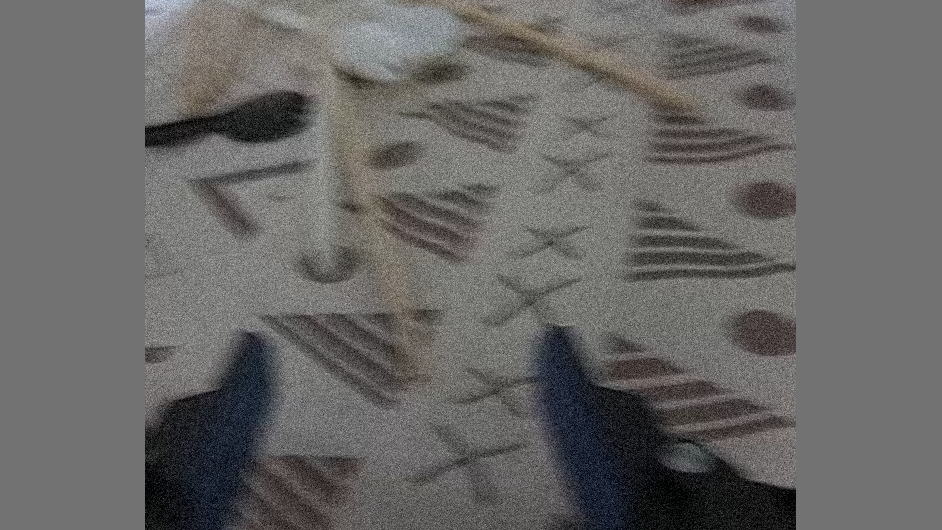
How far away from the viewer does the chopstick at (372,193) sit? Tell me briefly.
Somewhere near 188 millimetres.
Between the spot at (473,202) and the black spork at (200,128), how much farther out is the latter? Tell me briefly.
Close to 43 millimetres.
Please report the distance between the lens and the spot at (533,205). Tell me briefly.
Roughly 182 millimetres from the viewpoint.
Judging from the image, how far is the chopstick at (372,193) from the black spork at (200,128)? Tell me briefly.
Best guess: 95 millimetres.
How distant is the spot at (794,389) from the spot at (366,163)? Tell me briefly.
That's roughly 150 millimetres.
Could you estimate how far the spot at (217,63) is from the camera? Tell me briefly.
Approximately 266 millimetres.
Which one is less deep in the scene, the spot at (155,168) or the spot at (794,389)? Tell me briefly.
Looks like the spot at (794,389).
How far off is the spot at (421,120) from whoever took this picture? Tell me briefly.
Depth: 217 millimetres.
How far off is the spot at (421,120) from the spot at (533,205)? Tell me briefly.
It comes to 61 millimetres.
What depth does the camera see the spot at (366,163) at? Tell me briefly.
That's 206 millimetres.
